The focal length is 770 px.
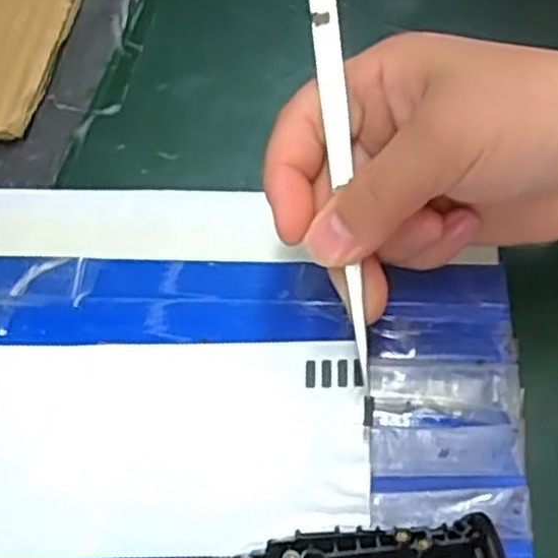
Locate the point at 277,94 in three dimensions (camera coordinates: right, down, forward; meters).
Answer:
(0.000, -0.079, 0.327)

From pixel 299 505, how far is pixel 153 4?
0.24m

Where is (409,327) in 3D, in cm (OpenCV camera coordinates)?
(4.4, 1.6, 26.0)

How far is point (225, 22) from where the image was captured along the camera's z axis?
1.163ft

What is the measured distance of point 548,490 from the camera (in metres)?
0.24

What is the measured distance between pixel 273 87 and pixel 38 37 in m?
0.11

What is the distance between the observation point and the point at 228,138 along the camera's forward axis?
1.038 feet

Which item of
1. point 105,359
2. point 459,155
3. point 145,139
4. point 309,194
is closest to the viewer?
point 459,155

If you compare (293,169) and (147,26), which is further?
(147,26)

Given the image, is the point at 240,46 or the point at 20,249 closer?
the point at 20,249

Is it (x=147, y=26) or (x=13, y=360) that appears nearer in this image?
(x=13, y=360)

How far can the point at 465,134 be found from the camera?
0.668ft

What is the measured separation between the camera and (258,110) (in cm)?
32.4

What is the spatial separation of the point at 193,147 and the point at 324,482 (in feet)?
0.48

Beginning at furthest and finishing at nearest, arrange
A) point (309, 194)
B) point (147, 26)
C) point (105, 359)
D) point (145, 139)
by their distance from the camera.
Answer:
point (147, 26), point (145, 139), point (105, 359), point (309, 194)

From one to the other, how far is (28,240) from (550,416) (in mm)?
193

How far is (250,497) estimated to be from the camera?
237 millimetres

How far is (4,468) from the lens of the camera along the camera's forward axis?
24.9cm

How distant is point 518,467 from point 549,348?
4.5 centimetres

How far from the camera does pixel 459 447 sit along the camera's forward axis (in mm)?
239

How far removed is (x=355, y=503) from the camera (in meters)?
0.23

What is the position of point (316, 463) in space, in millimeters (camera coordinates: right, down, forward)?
(12, 56, 240)

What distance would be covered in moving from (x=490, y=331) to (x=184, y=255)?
111 mm
